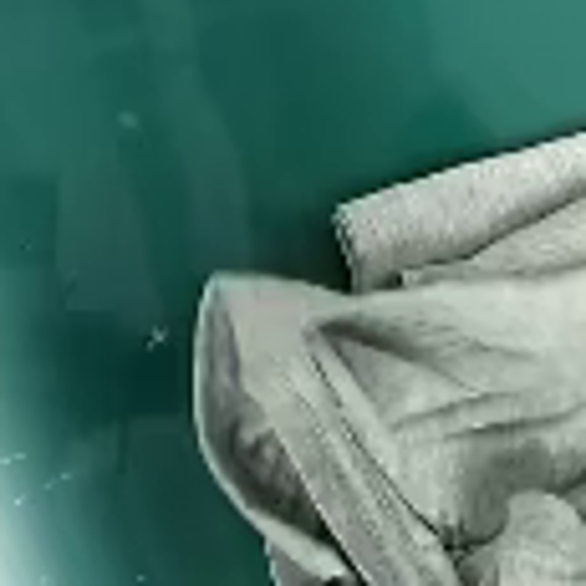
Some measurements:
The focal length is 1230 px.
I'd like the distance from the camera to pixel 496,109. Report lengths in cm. Estimated at 37.1 centimetres.
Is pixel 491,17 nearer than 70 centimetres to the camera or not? Yes.
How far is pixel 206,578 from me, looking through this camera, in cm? Pixel 206,578 sits about 36.3 centimetres away.
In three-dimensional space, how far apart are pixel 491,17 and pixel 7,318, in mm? Approximately 167 millimetres.
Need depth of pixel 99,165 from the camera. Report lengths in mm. 351 millimetres.
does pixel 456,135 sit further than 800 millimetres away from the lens No.
